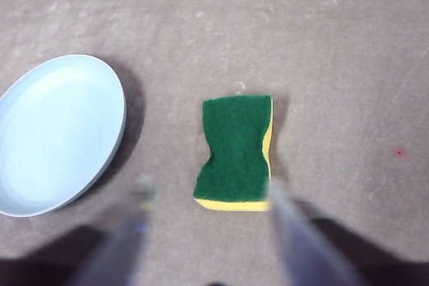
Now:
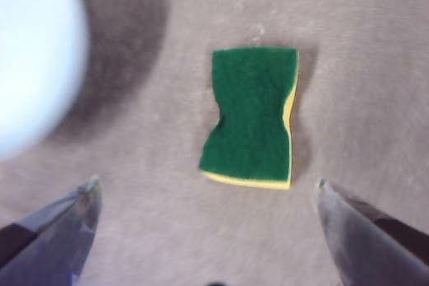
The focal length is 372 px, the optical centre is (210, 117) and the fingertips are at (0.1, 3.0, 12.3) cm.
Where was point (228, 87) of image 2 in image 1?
[216, 128]
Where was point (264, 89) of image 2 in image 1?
[246, 128]
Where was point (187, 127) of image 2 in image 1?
[182, 167]
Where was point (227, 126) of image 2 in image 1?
[217, 160]
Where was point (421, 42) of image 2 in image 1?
[369, 88]
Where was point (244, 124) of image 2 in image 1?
[230, 157]
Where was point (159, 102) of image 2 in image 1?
[158, 148]
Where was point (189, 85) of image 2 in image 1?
[184, 132]
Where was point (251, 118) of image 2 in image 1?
[236, 152]
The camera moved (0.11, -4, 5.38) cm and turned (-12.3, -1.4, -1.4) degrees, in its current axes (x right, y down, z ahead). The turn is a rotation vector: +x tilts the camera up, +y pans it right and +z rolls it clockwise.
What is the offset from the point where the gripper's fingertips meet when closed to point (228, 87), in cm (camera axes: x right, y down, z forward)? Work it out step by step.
Match in image 1: (216, 128)
Lens distortion: small
With the camera's turn undone = (216, 128) rotated by (12.3, 1.4, 1.4) degrees = (226, 48)
Disparity in y = 48 - 87 = -39 px
Pixels from centre = 48 - 117 = -69 px
Depth = (focal length * move down - pixels from centre * move ahead) / disparity = (372 * (-4) - (-69) * 5.38) / (-39) = (-1488 - (-371.22)) / (-39) = -1116.78 / (-39) = 28.6 cm
Right of the camera = (x - centre x) * depth / focal length = (228 - 210) * 28.6 / 372 = 1.4 cm
Down from the camera = (y - centre y) * depth / focal length = (87 - 117) * 28.6 / 372 = -2.3 cm
From the fingertips = (right, down, depth) - fingertips = (1.4, -2.3, 28.6) - (0.1, 3.0, 12.3) = (1.3, -5.3, 16.3) cm
Between the fingers? no
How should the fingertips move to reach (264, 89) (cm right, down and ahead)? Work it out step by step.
Match in image 1: (246, 128)
Lens distortion: small
With the camera's turn undone = (246, 128) rotated by (12.3, 1.4, 1.4) degrees = (257, 48)
Disparity in y = 48 - 89 = -41 px
Pixels from centre = 48 - 117 = -69 px
Depth = (focal length * move down - pixels from centre * move ahead) / disparity = (372 * (-4) - (-69) * 5.38) / (-41) = (-1488 - (-371.22)) / (-41) = -1116.78 / (-41) = 27.2 cm
Right of the camera = (x - centre x) * depth / focal length = (264 - 210) * 27.2 / 372 = 3.9 cm
Down from the camera = (y - centre y) * depth / focal length = (89 - 117) * 27.2 / 372 = -2.0 cm
From the fingertips = (right, down, depth) - fingertips = (3.9, -2.0, 27.2) - (0.1, 3.0, 12.3) = (3.8, -5.0, 14.9) cm
Between the fingers? no
